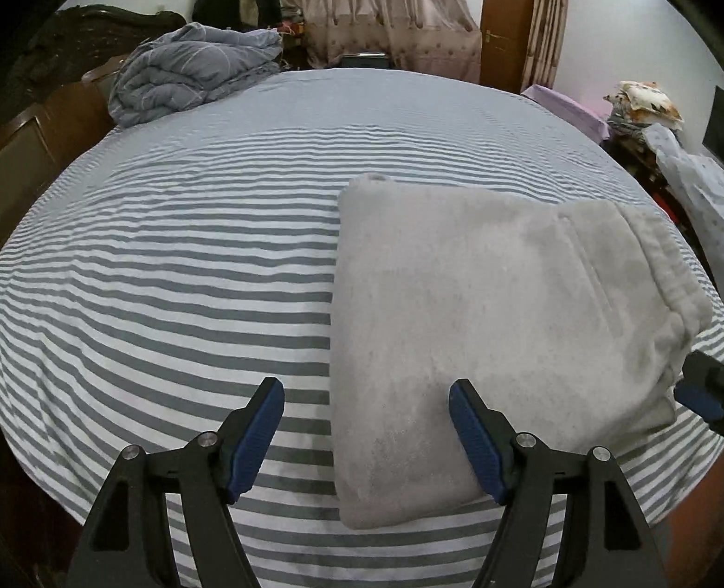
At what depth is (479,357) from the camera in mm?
123

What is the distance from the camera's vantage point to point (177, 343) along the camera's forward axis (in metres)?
0.16

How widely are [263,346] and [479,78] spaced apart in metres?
3.69

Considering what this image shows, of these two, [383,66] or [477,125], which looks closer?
[477,125]

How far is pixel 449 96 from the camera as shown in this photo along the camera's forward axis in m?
0.67

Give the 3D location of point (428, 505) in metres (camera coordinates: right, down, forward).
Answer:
(0.027, 0.085, 0.090)

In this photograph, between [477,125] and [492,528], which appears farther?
[477,125]

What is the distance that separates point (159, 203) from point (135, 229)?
0.05 metres

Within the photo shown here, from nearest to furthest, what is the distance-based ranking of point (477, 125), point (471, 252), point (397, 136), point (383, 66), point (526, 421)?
point (526, 421) → point (471, 252) → point (397, 136) → point (477, 125) → point (383, 66)

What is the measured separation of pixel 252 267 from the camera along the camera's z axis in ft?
0.67

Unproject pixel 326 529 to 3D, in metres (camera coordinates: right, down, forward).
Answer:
(-0.019, 0.124, 0.111)

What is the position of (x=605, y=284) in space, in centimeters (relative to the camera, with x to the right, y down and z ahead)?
(17.0, -0.9, 14.6)

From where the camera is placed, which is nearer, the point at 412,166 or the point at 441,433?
the point at 441,433

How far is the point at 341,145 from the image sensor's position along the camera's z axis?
13.87 inches

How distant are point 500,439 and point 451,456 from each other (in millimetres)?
36

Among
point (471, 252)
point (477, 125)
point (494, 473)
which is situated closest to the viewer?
point (494, 473)

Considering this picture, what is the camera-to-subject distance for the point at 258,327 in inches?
6.89

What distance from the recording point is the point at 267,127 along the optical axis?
0.41 metres

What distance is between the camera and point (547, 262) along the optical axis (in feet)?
0.51

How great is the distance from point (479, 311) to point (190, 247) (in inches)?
9.21

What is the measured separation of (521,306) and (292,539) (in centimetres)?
17.9

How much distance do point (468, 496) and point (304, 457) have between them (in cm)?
8.4

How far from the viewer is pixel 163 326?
170 millimetres
